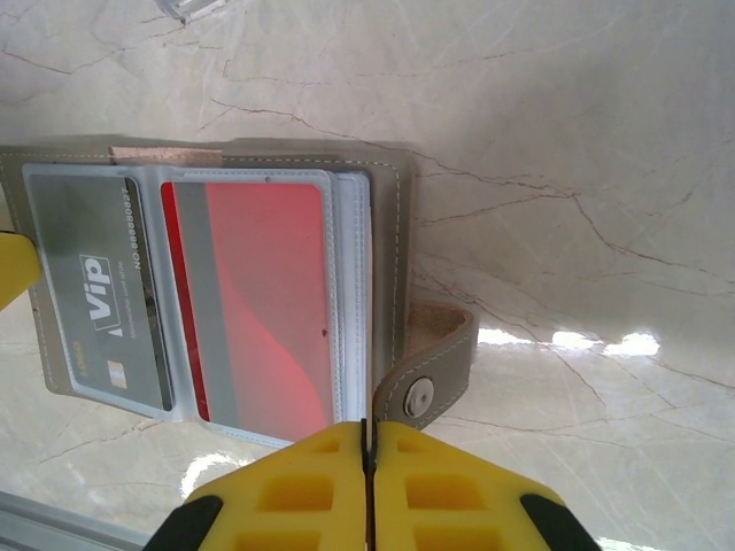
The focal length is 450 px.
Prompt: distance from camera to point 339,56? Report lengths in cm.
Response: 11.8 cm

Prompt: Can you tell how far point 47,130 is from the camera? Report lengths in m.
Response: 0.162 m

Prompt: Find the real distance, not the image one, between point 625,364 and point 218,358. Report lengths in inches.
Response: 4.8 in

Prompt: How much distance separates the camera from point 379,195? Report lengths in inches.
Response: 4.7 in

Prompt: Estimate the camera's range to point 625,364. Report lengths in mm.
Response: 118 mm

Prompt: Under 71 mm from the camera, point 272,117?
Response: nope

